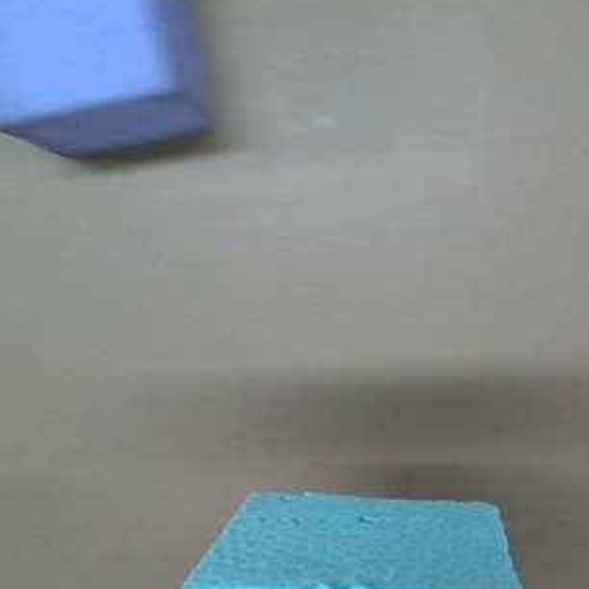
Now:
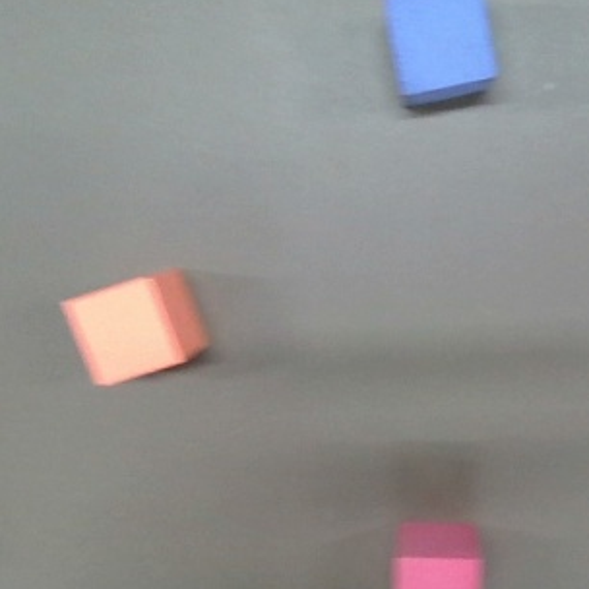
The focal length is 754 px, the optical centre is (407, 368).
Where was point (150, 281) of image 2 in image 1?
out of view
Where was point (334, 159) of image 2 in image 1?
out of view
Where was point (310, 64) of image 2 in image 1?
out of view
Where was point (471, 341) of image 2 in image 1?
hidden
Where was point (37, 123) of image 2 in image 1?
out of view
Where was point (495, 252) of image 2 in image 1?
[241, 411]
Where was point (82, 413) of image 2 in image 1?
out of view
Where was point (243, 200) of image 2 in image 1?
out of view
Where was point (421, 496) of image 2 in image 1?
out of view
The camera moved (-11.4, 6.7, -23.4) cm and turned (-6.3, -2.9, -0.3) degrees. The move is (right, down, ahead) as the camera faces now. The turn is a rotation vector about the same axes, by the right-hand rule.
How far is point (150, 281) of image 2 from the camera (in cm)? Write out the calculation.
Match in image 1: out of view, so can't triangulate
Depth ≈ 48.7 cm
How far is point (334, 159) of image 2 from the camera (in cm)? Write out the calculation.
Match in image 1: out of view, so can't triangulate
Depth ≈ 52.5 cm
